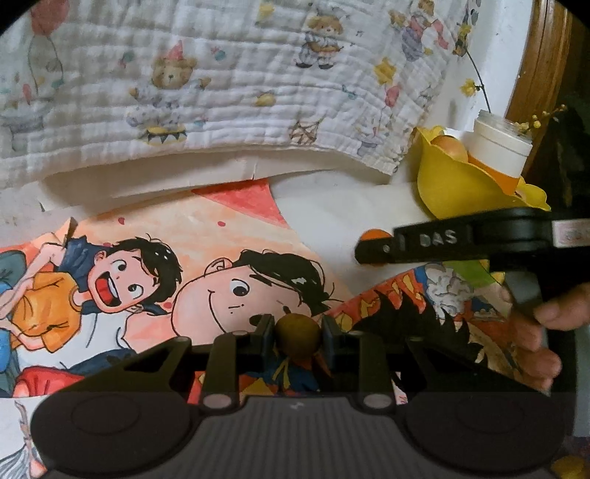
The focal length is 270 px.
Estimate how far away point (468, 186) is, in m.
0.255
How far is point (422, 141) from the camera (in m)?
0.298
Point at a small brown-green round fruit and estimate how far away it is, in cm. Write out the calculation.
Pixel: (298, 335)
Edge pixels: (283, 353), (311, 318)
Size in pixels = √((311 - 283)² + (353 - 318)²) = 45 px
Physical size ≈ 2.4 cm
Distance = focal length · physical size / size in pixels = 270 · 2.4 / 45 = 14.4 cm
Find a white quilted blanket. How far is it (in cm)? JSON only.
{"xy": [101, 82], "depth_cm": 10.9}
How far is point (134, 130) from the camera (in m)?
0.147
